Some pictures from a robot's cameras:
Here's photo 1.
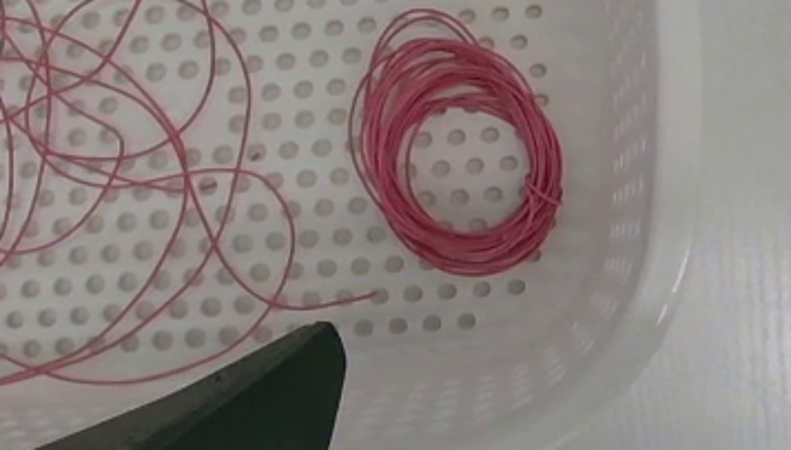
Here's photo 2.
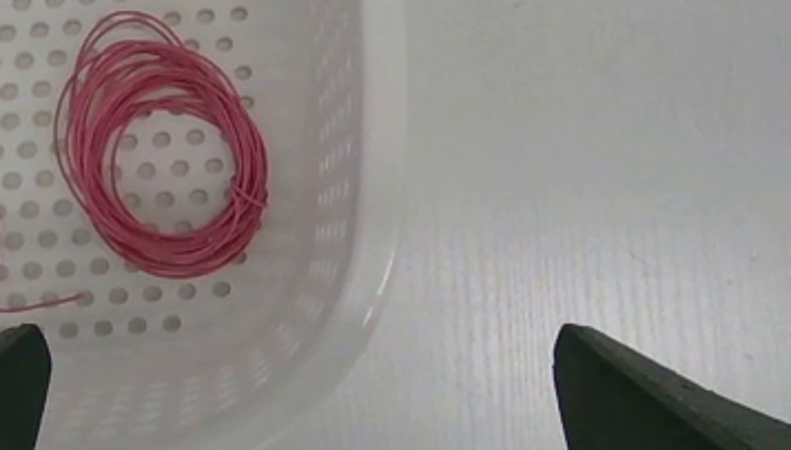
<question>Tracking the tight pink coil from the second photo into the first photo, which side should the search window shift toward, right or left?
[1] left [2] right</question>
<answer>2</answer>
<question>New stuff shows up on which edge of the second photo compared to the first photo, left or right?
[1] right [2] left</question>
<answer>1</answer>
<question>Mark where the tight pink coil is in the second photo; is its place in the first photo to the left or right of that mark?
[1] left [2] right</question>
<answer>2</answer>
